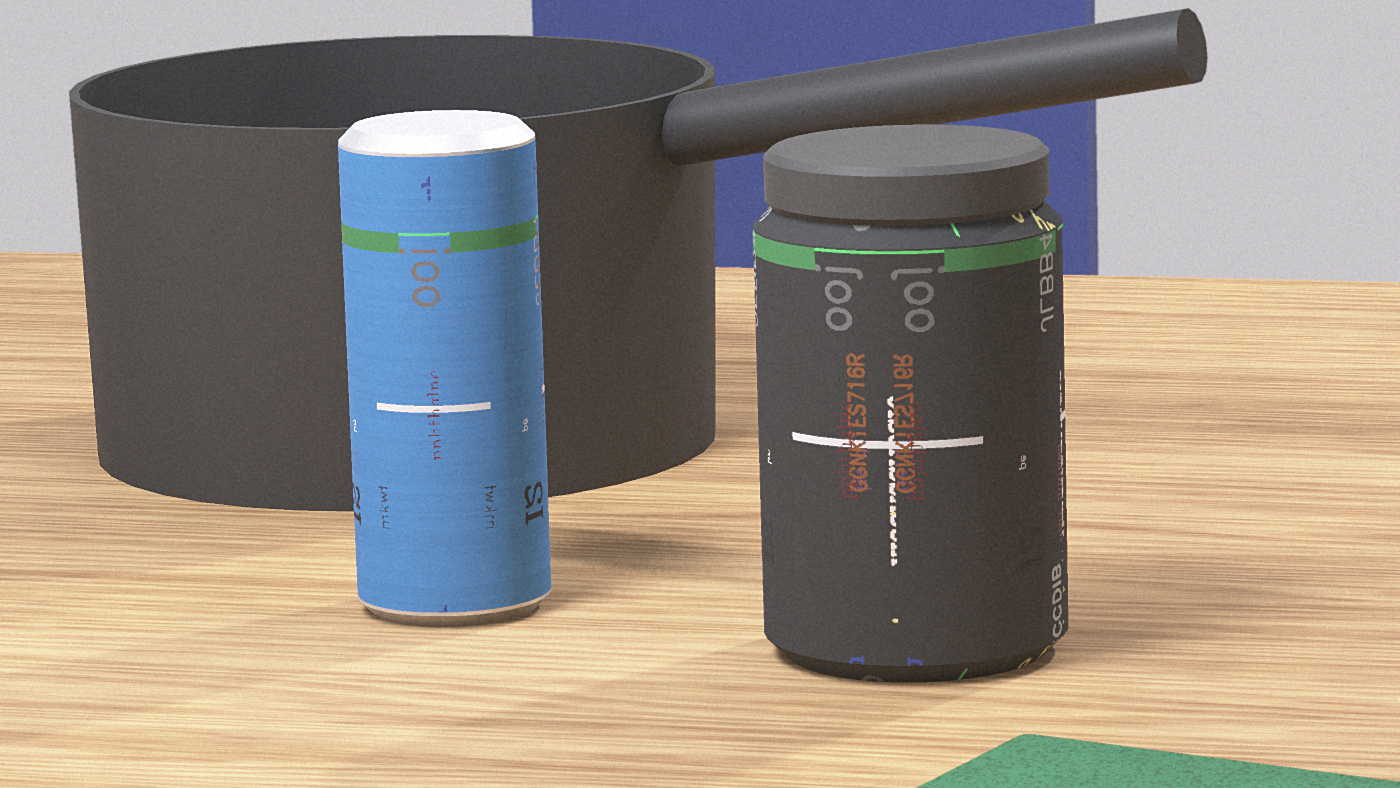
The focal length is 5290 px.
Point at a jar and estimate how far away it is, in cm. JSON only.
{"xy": [911, 402], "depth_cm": 133.4}
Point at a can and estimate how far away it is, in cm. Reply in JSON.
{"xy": [445, 366], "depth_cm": 140.8}
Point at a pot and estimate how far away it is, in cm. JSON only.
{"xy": [617, 222], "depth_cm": 157.6}
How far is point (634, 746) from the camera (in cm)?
130.2
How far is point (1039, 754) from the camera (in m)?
1.191
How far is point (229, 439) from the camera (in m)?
1.575
